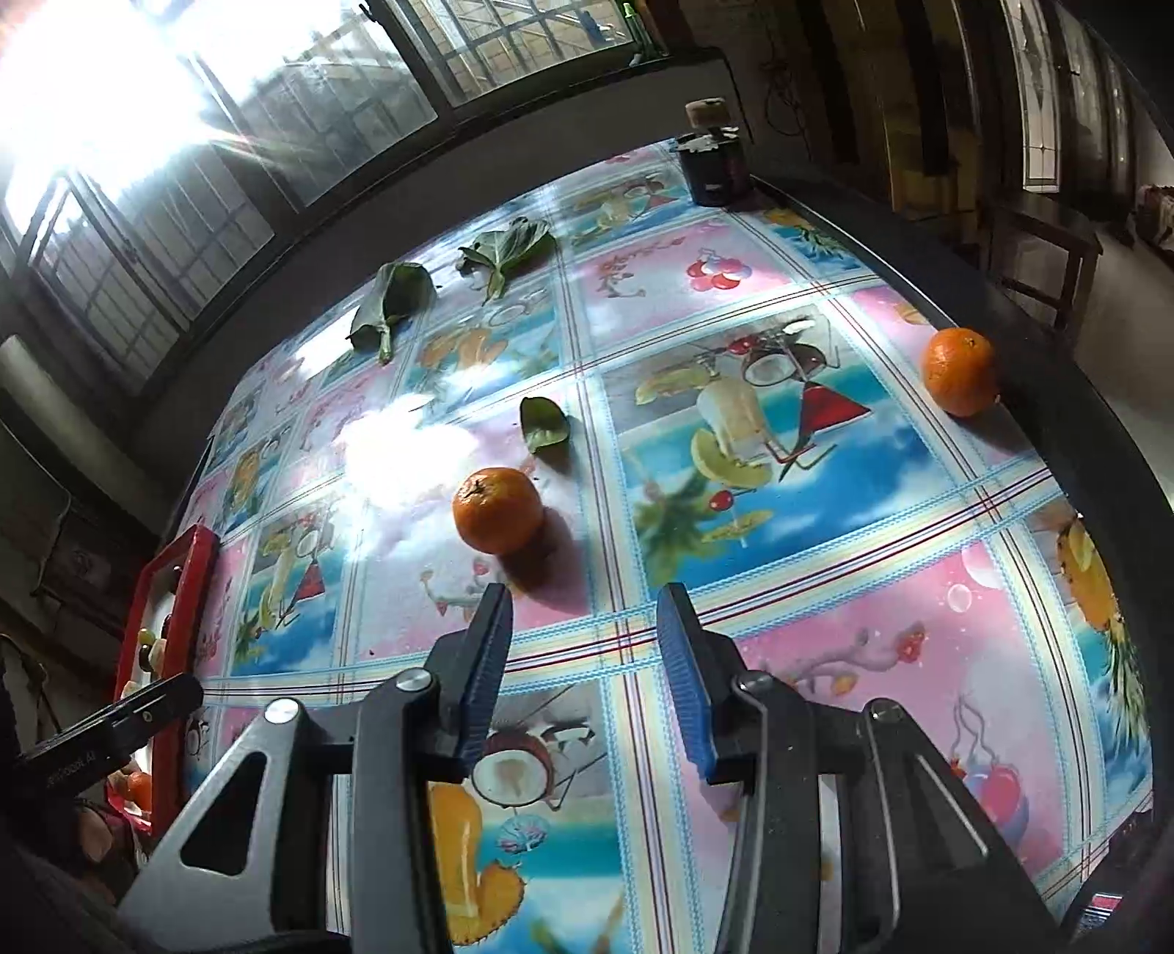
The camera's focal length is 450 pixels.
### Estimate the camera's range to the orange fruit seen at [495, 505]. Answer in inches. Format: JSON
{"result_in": 6.8}

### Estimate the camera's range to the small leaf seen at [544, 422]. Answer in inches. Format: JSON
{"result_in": 8.9}

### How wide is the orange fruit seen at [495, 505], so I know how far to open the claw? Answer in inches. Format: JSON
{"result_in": 1.4}

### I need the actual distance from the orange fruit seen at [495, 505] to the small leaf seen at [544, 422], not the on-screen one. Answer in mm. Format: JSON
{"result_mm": 69}

